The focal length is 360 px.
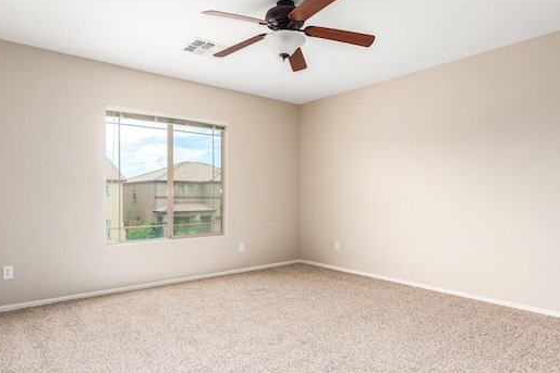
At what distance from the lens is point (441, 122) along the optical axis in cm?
407

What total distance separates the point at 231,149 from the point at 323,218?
1.68 metres

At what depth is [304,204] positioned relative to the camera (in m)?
5.62

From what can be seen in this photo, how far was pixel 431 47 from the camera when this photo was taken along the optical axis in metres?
3.57

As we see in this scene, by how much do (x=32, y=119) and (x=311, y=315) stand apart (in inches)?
126

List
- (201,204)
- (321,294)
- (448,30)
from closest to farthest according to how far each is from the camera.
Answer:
(448,30)
(321,294)
(201,204)

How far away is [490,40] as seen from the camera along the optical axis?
3.44 metres

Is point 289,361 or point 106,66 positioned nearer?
point 289,361

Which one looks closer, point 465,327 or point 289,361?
point 289,361

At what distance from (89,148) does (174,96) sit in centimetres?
119

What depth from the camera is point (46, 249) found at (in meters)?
3.43

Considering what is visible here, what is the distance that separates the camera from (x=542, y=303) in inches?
131

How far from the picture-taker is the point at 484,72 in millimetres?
3720

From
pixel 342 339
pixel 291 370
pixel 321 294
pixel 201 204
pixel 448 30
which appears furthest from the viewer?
pixel 201 204

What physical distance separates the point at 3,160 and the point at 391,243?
4.22m

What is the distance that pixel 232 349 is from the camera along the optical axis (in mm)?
2459

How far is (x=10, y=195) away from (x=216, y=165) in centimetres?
233

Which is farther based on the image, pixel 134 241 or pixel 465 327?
pixel 134 241

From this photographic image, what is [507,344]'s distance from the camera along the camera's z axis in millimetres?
2605

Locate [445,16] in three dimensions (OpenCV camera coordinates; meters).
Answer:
(1.33, -1.37, 2.98)

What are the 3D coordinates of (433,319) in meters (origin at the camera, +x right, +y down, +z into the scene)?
(1.30, 1.13, 3.10)

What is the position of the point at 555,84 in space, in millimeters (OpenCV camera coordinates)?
(2429, -904, 3286)

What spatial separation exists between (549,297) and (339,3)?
3116mm
